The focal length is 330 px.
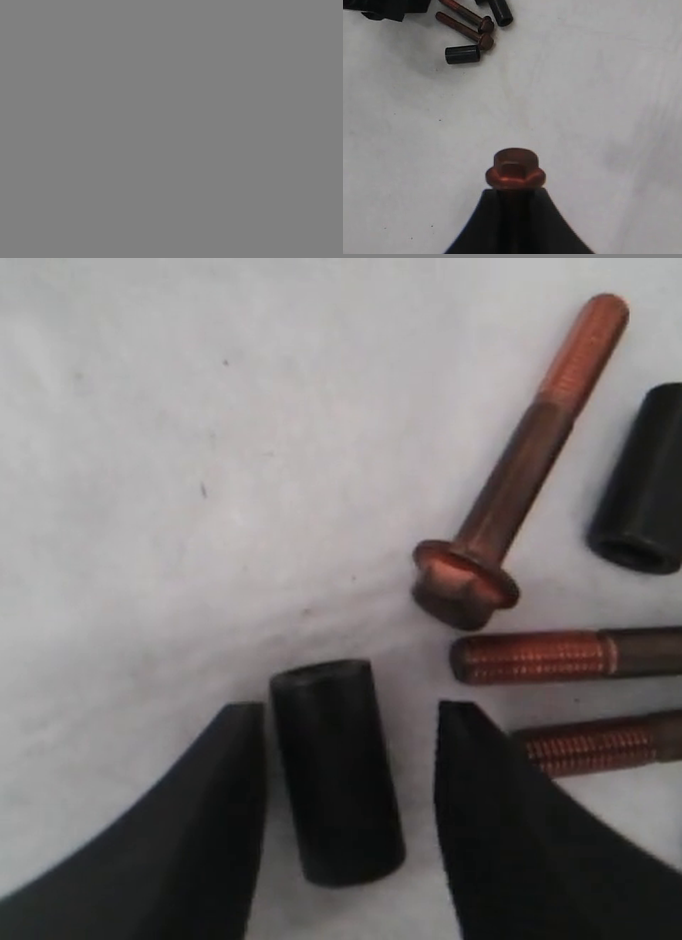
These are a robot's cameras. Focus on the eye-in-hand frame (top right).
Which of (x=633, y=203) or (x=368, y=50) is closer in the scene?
(x=633, y=203)

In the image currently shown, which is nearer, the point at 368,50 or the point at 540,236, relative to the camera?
the point at 540,236

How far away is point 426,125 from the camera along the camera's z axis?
346 millimetres

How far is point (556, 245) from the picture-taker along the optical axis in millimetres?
83

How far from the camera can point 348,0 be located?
0.861 ft

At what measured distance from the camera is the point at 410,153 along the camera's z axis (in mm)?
344

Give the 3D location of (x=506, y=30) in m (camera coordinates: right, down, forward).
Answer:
(-0.007, -0.103, 0.349)

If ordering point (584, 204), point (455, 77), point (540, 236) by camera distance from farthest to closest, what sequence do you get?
point (455, 77) > point (584, 204) > point (540, 236)

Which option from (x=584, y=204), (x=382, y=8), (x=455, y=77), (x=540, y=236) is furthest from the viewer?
(x=455, y=77)

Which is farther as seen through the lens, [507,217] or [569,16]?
[569,16]

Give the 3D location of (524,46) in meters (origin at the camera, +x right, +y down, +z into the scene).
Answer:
(0.013, -0.085, 0.344)

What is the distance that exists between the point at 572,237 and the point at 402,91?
30.7cm

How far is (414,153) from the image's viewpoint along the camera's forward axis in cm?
34.3

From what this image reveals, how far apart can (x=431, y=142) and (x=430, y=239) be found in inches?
3.74

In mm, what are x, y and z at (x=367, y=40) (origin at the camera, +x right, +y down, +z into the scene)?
(-164, -98, 370)

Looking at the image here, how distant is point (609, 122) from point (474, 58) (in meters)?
0.15

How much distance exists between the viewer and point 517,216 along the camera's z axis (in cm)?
10.4

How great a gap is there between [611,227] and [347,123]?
290mm

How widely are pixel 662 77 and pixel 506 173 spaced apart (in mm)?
270

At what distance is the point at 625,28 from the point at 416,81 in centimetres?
22.6

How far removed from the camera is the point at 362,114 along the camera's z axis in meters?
0.36

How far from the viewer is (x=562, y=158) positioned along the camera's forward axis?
0.32m

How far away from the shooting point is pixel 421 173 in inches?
13.36
